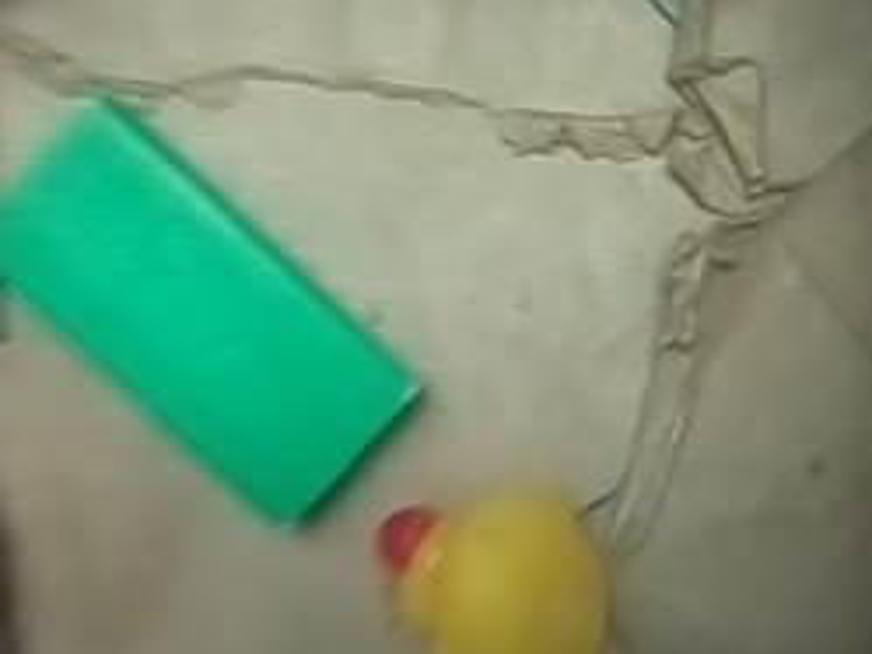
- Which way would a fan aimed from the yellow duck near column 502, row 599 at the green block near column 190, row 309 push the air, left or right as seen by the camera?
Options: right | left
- left
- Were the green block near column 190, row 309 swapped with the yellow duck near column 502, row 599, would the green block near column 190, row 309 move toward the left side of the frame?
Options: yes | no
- no
